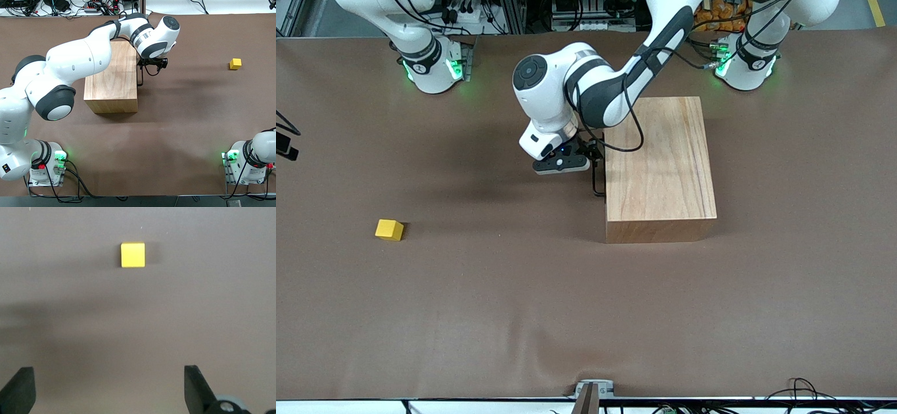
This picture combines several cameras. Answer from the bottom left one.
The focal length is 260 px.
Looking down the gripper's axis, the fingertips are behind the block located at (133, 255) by 38 centimeters.
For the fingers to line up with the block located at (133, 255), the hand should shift 3 centimeters to the right.
